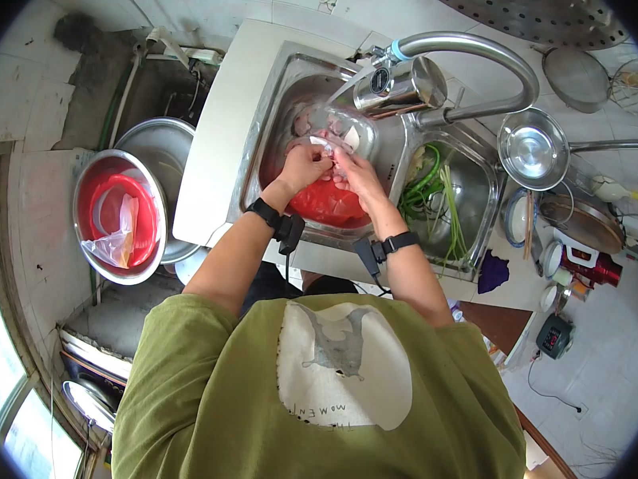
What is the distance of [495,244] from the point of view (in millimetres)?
641

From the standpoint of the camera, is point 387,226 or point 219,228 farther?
point 219,228

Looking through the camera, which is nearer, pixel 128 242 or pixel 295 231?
pixel 295 231

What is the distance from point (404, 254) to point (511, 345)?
4.440ft

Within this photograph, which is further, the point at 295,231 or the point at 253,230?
the point at 295,231

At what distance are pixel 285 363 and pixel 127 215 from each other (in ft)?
2.119

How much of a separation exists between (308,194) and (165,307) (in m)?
0.389

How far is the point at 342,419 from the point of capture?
0.166 meters

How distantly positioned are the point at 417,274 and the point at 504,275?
0.590 m

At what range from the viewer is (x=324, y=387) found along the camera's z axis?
0.635 ft

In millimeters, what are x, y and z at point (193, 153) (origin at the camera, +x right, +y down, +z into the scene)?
(-249, -172, 420)

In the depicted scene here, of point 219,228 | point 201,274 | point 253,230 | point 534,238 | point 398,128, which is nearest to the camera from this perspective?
point 201,274

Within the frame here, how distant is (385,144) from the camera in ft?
1.985

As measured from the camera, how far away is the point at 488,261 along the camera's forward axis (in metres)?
0.658

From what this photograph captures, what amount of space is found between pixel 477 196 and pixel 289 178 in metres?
0.664

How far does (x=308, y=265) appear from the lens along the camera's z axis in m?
0.539

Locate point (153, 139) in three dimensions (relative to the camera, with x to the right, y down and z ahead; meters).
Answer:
(-0.553, -0.336, 0.632)

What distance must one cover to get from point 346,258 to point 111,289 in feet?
3.553

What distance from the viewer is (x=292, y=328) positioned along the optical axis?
0.259m

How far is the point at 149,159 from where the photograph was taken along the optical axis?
25.26 inches

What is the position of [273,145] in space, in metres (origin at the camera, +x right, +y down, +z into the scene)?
(-0.116, -0.238, 0.585)

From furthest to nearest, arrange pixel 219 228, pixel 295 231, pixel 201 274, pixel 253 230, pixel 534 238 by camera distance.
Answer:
1. pixel 534 238
2. pixel 219 228
3. pixel 295 231
4. pixel 253 230
5. pixel 201 274

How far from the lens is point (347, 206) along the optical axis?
54.5 cm
